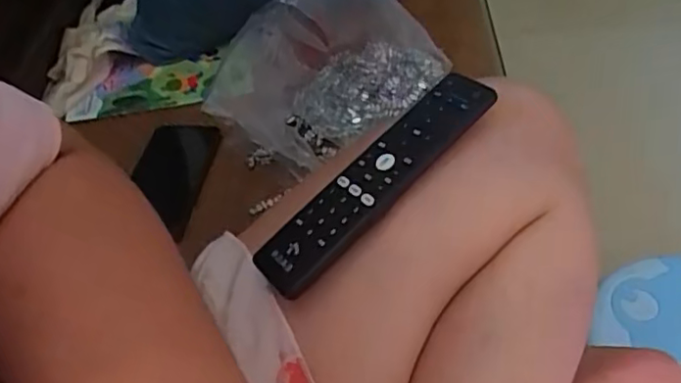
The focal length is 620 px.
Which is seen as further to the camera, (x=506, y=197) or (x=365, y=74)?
(x=365, y=74)

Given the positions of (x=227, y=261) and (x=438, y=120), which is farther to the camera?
(x=227, y=261)

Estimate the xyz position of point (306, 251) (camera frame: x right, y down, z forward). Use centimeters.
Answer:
(-1.8, 3.2, 34.8)

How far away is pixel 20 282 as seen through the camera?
0.247m

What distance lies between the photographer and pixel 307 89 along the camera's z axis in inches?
28.34

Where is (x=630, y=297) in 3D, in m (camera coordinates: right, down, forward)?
(0.353, 0.129, 0.732)

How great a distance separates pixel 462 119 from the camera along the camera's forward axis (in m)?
0.356

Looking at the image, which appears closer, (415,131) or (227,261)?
(415,131)

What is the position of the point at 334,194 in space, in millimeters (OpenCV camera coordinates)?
(-3, 1, 363)

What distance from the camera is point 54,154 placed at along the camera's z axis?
0.284 m

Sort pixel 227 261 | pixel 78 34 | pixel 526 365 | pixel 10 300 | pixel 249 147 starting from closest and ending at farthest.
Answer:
pixel 10 300 < pixel 526 365 < pixel 227 261 < pixel 249 147 < pixel 78 34

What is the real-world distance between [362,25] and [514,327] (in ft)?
1.602

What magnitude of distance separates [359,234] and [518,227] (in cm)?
9.6

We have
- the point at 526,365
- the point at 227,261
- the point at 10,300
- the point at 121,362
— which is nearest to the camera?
the point at 121,362

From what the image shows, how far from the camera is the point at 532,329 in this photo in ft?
1.110

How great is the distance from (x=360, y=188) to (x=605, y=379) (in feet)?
0.790

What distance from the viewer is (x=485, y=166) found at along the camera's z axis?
35.4cm

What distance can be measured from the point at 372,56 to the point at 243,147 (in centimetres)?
18.9

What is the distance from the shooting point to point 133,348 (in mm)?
217

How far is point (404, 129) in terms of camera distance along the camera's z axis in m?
0.369

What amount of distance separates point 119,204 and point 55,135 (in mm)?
45

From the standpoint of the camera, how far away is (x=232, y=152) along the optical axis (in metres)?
0.710

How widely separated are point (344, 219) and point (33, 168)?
150mm
